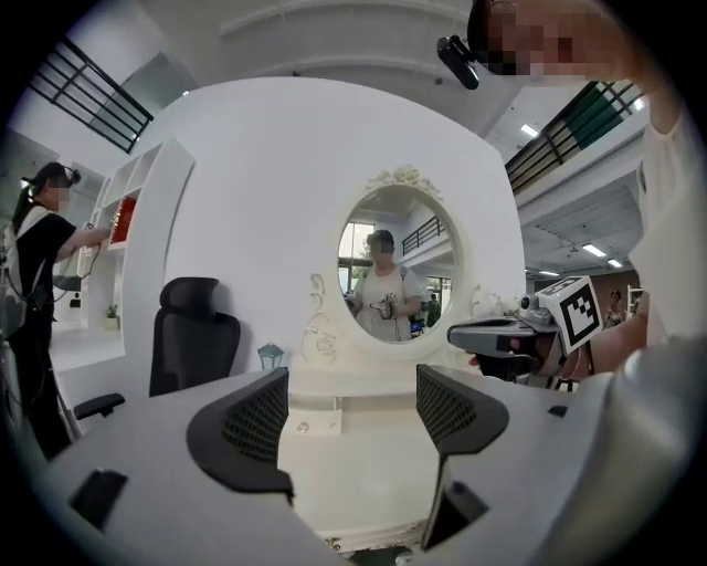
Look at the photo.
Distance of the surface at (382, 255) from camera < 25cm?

No.

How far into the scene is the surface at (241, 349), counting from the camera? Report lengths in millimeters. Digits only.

596

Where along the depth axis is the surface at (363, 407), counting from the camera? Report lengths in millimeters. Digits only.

433

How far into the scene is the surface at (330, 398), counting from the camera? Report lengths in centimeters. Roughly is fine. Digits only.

38

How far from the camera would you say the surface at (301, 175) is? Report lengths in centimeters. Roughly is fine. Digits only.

63

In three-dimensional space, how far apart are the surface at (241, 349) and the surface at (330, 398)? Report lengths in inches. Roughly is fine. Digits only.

18

